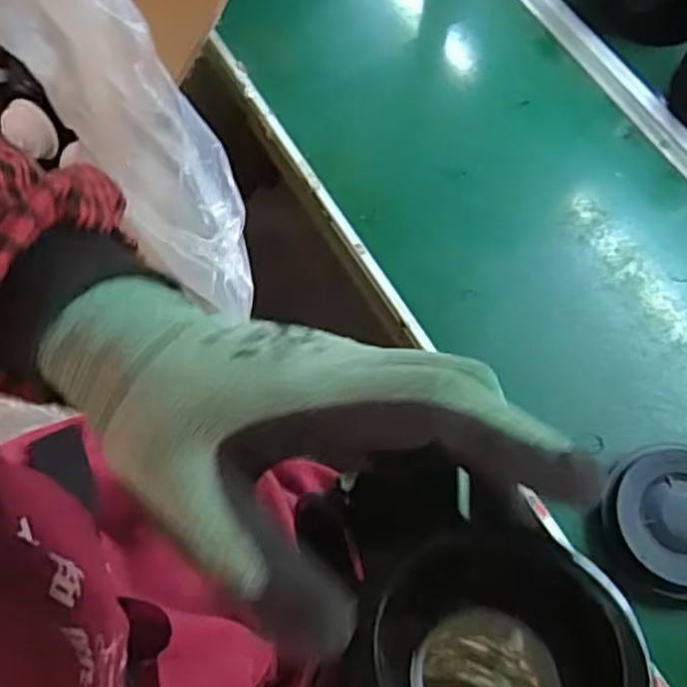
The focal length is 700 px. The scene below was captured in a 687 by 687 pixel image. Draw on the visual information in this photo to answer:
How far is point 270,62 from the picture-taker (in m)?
0.985

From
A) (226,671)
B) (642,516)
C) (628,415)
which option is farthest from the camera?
(628,415)

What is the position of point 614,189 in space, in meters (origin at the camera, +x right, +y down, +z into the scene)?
(0.283, -0.160, 0.718)

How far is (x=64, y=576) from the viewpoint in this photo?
12.03 inches

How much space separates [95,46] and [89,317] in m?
0.466

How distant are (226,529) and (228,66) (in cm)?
70.3

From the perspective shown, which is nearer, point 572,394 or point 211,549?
point 211,549

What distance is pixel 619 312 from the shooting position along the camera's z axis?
0.653 m

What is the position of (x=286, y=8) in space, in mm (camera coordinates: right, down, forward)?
(-78, -466, 987)

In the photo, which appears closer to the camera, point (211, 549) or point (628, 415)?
point (211, 549)

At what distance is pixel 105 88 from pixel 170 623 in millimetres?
461

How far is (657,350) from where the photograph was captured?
24.94 inches

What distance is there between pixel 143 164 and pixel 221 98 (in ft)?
1.286

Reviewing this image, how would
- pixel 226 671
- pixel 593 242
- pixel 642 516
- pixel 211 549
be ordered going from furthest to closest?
pixel 593 242 > pixel 642 516 > pixel 226 671 > pixel 211 549

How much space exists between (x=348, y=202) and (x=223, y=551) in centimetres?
58.0

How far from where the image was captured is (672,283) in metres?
0.663

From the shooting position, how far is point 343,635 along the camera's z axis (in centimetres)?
17.7

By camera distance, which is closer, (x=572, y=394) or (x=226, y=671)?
(x=226, y=671)

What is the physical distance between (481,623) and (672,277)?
22.01 inches

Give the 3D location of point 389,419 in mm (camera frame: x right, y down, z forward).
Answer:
(14, 23, 206)

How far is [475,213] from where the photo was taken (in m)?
0.713

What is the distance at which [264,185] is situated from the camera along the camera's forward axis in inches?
42.06

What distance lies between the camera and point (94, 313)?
0.814 ft
